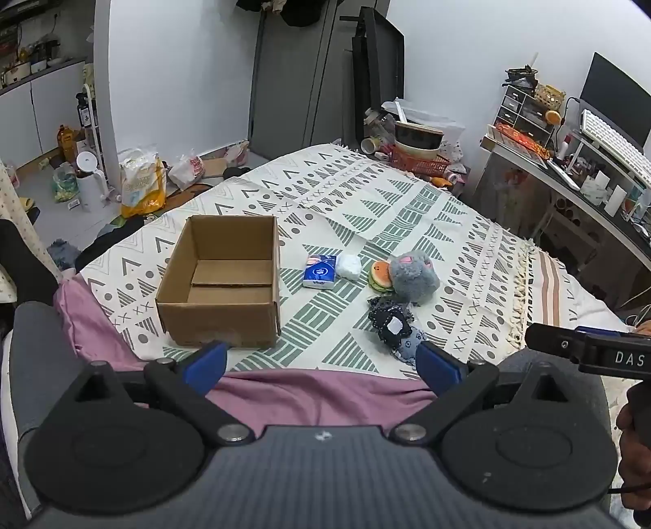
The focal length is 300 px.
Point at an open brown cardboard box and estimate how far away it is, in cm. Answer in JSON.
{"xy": [222, 285], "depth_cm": 48.7}
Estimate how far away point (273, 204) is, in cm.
66.6
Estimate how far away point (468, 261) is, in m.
0.63
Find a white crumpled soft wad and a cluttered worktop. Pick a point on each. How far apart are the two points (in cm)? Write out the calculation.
White crumpled soft wad: pixel (350, 267), depth ≈ 52.2 cm
Cluttered worktop: pixel (570, 171), depth ≈ 72.2 cm
Gap across the image ≈ 85.5 cm
Depth gap = 72.2 − 52.2 = 20.0 cm
Distance = √(gap across the image² + depth gap²) = √(85.5² + 20.0²) = 87.8 cm
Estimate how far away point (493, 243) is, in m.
0.70
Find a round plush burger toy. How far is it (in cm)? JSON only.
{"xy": [381, 276], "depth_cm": 51.4}
